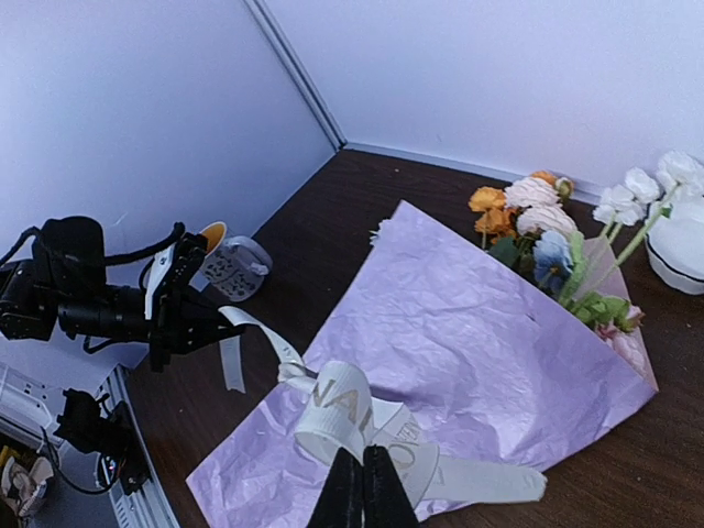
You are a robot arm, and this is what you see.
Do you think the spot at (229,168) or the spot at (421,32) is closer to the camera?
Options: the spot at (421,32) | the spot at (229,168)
the spot at (421,32)
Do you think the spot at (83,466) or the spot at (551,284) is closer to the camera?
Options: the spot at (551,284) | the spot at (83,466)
the spot at (551,284)
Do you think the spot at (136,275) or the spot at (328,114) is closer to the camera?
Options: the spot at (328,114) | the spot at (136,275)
the spot at (136,275)
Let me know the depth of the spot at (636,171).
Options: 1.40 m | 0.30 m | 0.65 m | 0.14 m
0.30 m
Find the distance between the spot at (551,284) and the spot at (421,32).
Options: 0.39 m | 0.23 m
0.39 m
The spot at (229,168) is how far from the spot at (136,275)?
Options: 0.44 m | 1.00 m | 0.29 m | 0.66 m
0.29 m
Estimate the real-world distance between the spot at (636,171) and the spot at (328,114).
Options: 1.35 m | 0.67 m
0.67 m
